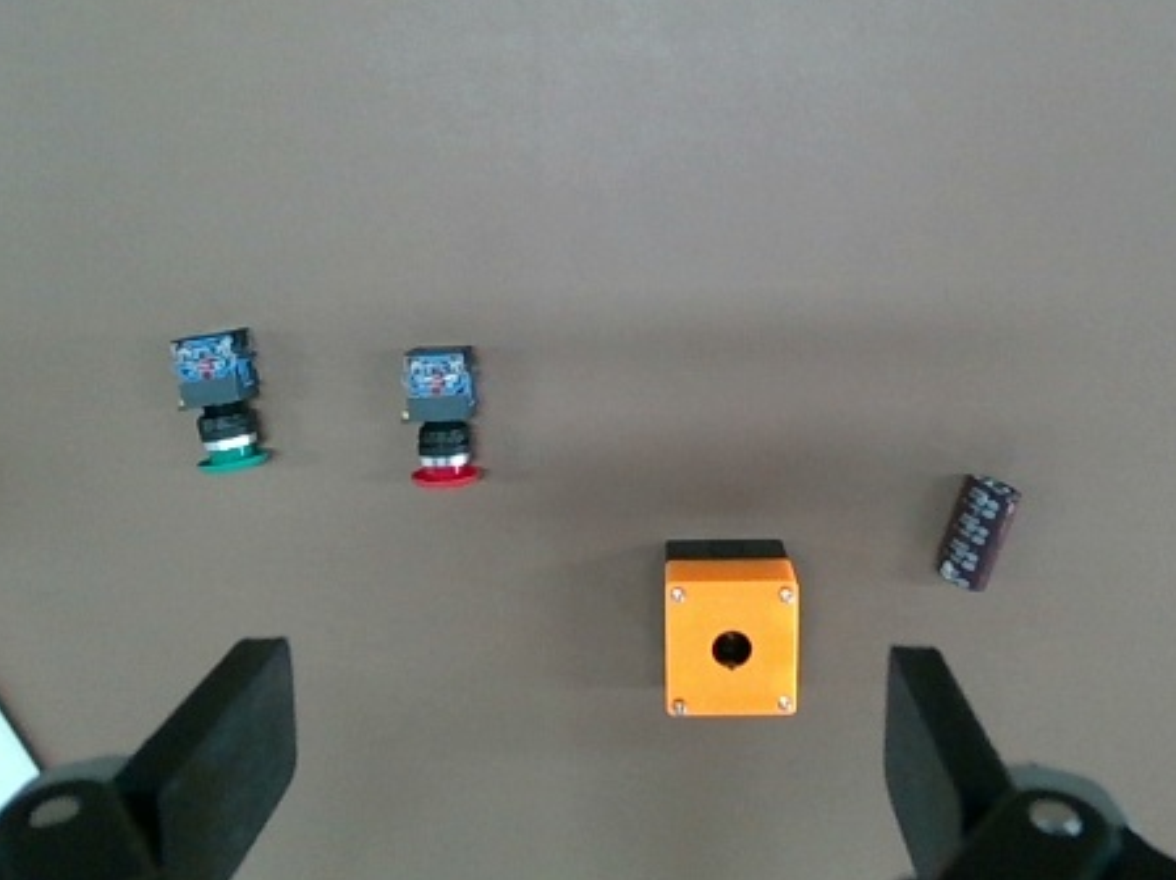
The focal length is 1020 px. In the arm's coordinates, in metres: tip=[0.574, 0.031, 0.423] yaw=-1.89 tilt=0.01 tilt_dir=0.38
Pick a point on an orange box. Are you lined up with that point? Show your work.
Orange box: pixel (732, 587)
Spot straight below the gripper: (645, 325)
Error right in the image ~ 0.046 m
Error up in the image ~ -0.138 m
Image right, in the arm's axes = (cos(yaw), sin(yaw)) = (cos(-1.89), sin(-1.89)) = (-0.314, -0.949)
Image up, in the arm's axes = (-sin(yaw), cos(yaw)) = (0.949, -0.314)
Move = error right * image right + error up * image up = 0.046 * (-0.314, -0.949) + (-0.138) * (0.949, -0.314) = (-0.145, 0.000) m
New position = tip + move = (0.574, 0.031) + (-0.145, 0.000) = (0.429, 0.031) m
Length of the move = sqrt((-0.145)**2 + 0.000**2) = 0.145 m
Lined up (within 0.02 m)? 0.145 >= 0.02, so no
